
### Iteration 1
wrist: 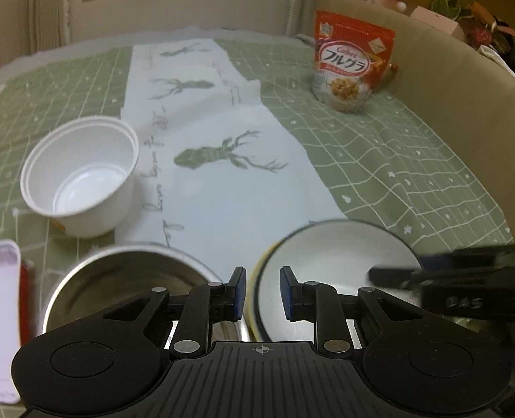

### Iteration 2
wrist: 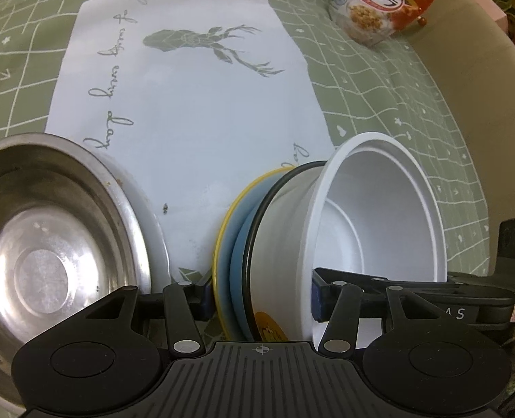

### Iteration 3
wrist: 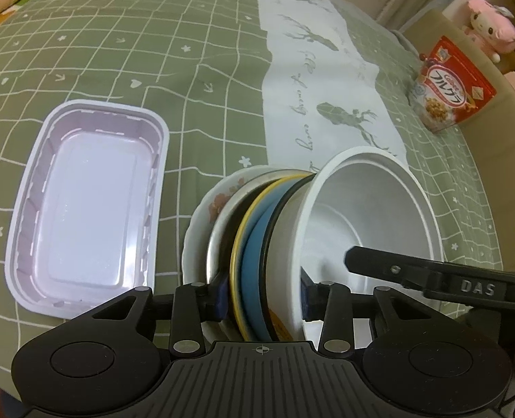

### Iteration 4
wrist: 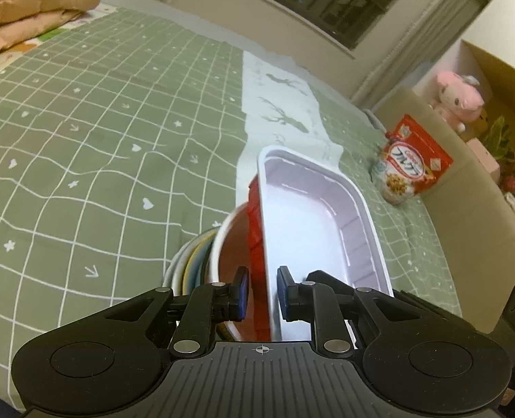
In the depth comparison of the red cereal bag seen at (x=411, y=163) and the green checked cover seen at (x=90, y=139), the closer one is the green checked cover.
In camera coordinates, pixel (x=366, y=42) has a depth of 1722 millimetres.
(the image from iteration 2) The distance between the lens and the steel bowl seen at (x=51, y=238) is 139 millimetres.
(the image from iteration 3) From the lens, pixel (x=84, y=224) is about 174 millimetres away.
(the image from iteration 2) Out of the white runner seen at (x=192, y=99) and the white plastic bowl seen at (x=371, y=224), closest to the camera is the white plastic bowl.
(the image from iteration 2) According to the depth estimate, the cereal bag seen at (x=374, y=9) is 368 millimetres from the camera.
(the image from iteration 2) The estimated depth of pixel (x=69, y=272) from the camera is 139 millimetres.
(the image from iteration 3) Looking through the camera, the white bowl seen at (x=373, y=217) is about 176 millimetres away.
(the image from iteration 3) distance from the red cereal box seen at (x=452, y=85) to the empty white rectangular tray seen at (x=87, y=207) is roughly 817 millimetres
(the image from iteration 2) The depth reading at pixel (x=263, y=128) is 240 millimetres.
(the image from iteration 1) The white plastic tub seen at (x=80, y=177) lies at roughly 286 millimetres from the camera.
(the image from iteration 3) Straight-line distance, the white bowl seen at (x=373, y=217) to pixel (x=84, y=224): 229 millimetres.
